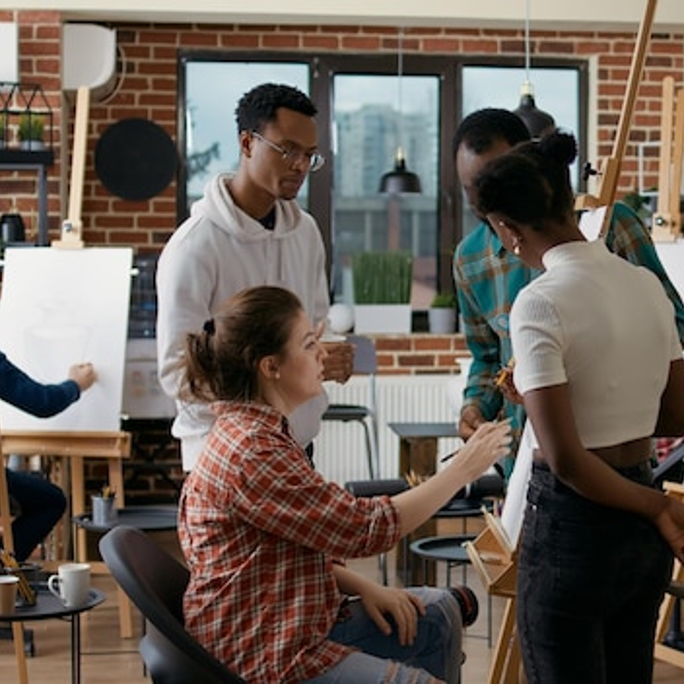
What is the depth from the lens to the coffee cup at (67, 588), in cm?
404.3
